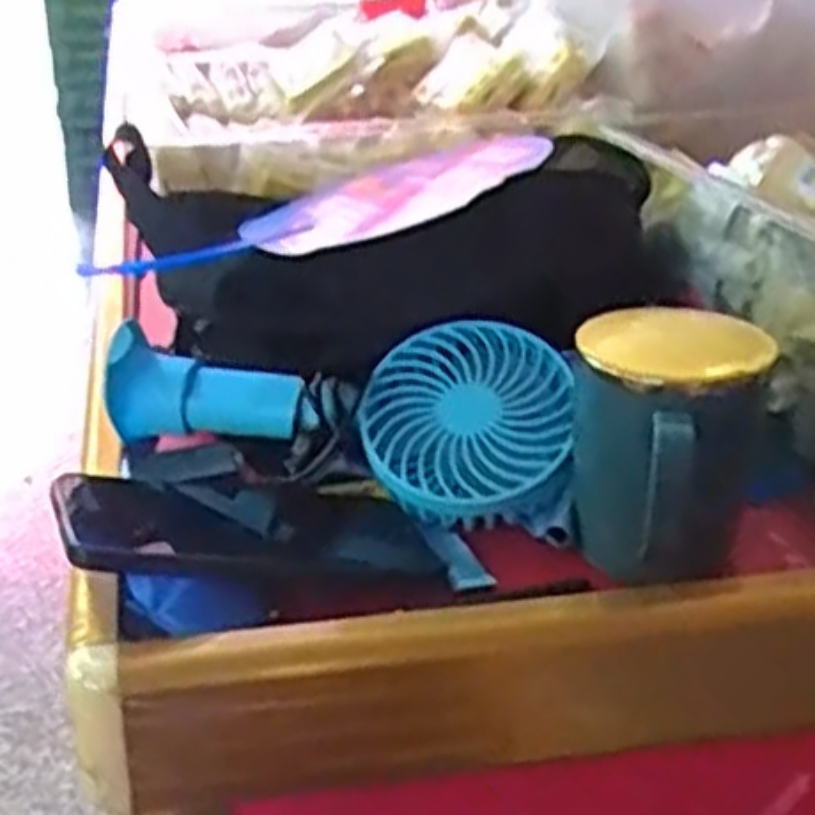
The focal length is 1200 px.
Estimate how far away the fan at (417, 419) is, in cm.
58.7
